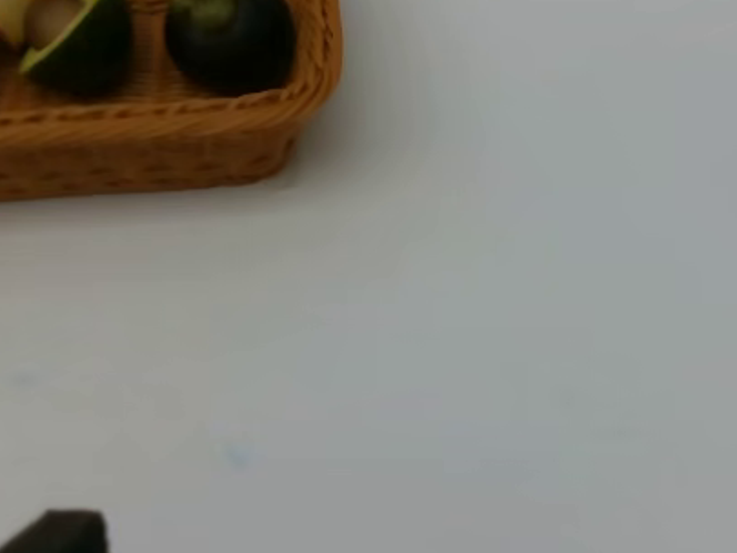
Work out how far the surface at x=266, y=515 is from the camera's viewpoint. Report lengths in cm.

About 42.4 centimeters.

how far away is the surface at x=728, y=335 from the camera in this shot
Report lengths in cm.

Approximately 46.4 centimeters.

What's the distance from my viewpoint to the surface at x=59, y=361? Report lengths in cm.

Estimated at 48.5 centimeters.

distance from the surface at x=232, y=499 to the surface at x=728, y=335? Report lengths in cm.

Somewhere around 21.9 centimeters.

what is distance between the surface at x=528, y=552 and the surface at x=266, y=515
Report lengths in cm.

Estimated: 10.1 centimeters.

